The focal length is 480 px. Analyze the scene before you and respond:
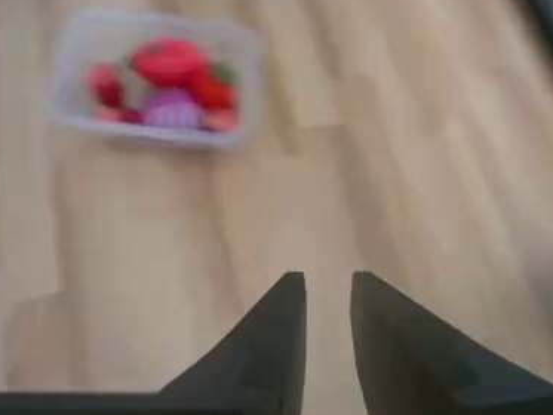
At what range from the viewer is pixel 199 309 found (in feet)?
1.294

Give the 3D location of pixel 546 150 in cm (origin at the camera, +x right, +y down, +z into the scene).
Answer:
(26.8, -5.7, 46.8)

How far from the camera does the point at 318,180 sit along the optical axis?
0.443 meters

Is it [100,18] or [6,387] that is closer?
[6,387]

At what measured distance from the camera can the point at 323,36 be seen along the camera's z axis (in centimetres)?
50.3

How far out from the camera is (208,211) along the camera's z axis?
426 millimetres

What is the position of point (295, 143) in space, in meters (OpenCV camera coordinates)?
(0.019, -0.061, 0.456)

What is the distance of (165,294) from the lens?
39.7 cm

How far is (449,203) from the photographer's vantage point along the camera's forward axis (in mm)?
441

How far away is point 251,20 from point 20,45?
0.232 m

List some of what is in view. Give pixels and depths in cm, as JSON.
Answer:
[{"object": "produce", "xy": [166, 83], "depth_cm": 42.8}]

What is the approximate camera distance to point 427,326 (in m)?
0.077

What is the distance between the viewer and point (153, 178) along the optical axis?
0.434 m

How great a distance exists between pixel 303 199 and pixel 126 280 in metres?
0.166

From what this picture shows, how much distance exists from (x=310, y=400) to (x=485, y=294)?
176 millimetres

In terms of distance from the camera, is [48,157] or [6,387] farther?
[48,157]

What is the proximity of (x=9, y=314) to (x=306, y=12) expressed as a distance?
0.403 m

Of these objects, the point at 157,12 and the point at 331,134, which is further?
the point at 157,12
